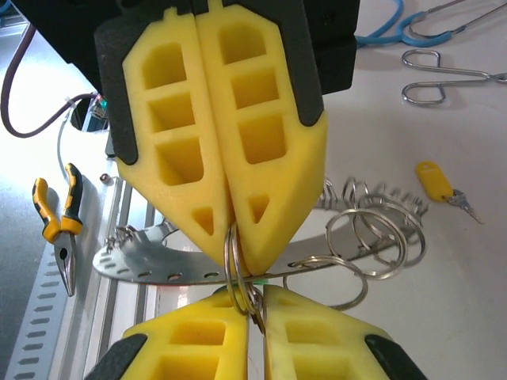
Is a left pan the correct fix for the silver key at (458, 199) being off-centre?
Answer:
no
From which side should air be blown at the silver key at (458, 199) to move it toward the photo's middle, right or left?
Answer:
right
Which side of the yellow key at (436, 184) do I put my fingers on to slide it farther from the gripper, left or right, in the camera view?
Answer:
left
